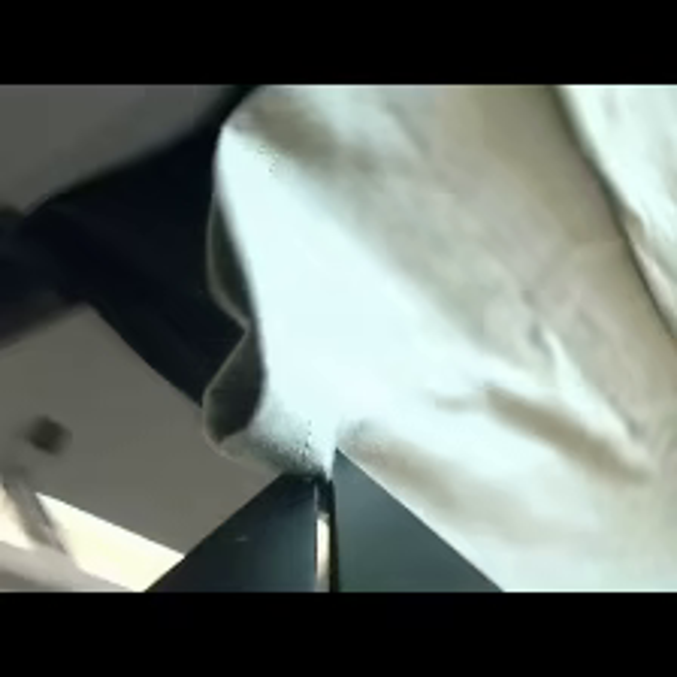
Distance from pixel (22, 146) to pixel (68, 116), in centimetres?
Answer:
It's about 1.4 cm.
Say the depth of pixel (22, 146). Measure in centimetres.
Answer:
Pixel (22, 146) sits about 18.3 cm away.
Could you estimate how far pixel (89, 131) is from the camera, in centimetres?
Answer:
That's 18.7 cm.
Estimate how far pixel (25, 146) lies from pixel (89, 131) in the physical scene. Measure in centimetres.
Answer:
I get 1.6 cm.
